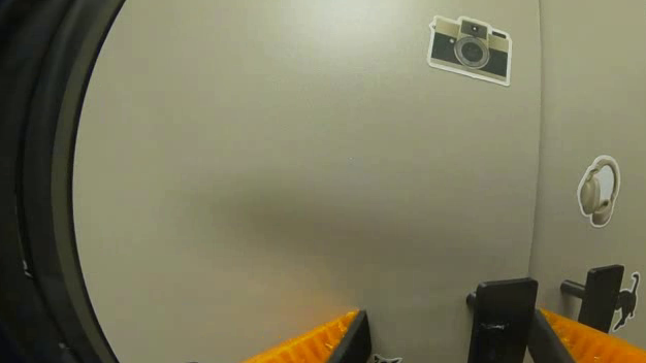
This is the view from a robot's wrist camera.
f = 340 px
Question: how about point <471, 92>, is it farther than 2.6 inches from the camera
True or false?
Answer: True.

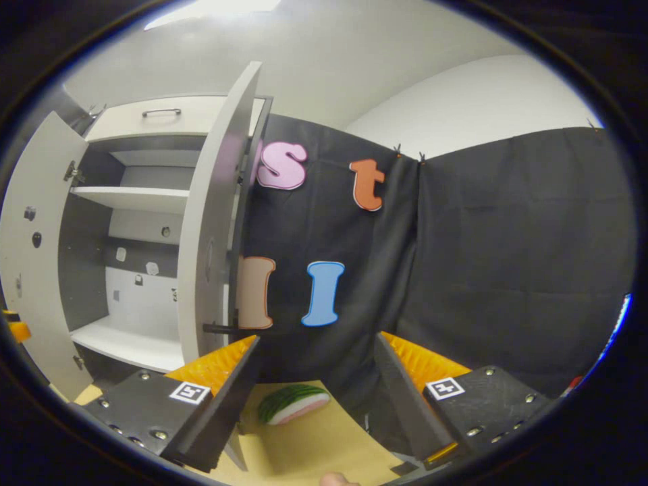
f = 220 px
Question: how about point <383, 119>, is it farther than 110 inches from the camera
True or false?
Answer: False.

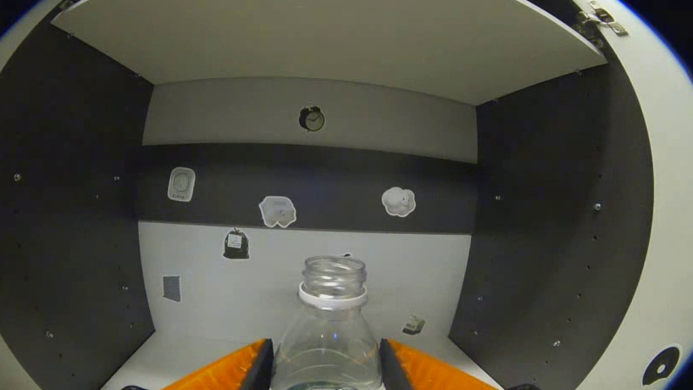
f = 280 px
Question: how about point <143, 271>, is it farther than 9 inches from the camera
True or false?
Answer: True.

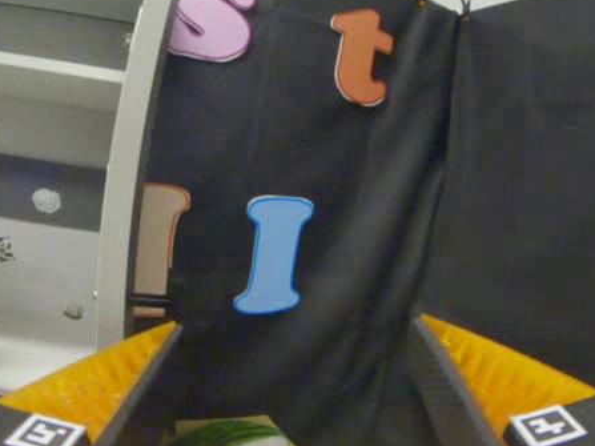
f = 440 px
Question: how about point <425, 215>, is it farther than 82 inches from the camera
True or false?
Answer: False.

